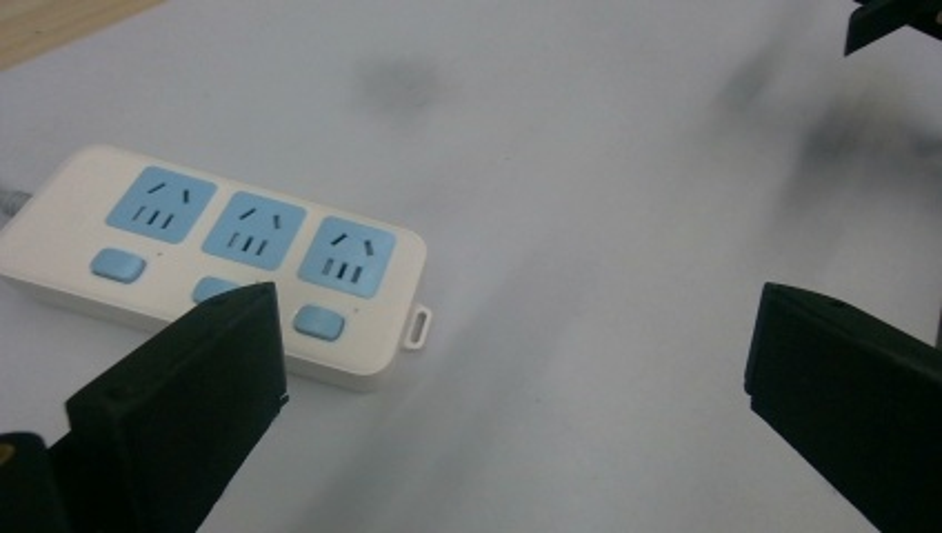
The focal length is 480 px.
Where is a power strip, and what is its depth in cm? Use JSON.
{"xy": [143, 234], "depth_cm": 20.0}
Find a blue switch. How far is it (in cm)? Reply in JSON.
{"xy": [118, 265], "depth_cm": 19.1}
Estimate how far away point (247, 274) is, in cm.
19.9
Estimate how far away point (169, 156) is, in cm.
25.5
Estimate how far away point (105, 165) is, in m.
0.213
